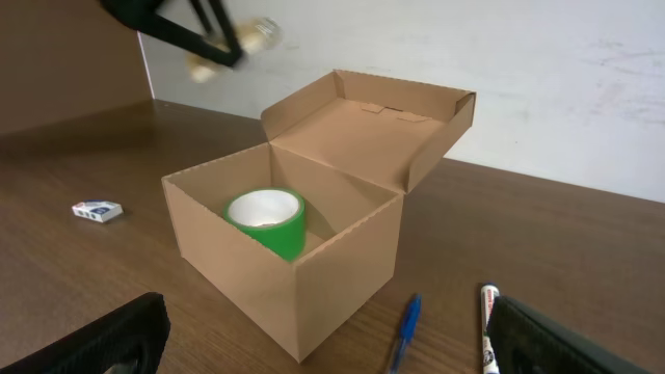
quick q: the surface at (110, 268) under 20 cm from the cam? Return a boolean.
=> False
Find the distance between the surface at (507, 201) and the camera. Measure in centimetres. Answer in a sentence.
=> The surface at (507, 201) appears at a camera distance of 49 cm.
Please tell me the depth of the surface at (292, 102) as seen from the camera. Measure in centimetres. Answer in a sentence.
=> The depth of the surface at (292, 102) is 44 cm.
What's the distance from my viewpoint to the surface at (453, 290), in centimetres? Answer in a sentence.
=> The picture puts the surface at (453, 290) at a depth of 34 cm.
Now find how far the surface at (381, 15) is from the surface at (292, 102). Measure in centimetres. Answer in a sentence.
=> The surface at (292, 102) and the surface at (381, 15) sit about 26 cm from each other.
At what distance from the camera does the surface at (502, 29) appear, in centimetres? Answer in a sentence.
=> The surface at (502, 29) sits 49 cm from the camera.
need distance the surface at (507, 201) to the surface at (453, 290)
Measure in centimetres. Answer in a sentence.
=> From the surface at (507, 201) to the surface at (453, 290) it is 22 cm.
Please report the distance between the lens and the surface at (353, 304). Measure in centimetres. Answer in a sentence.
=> The range from the camera to the surface at (353, 304) is 30 cm.
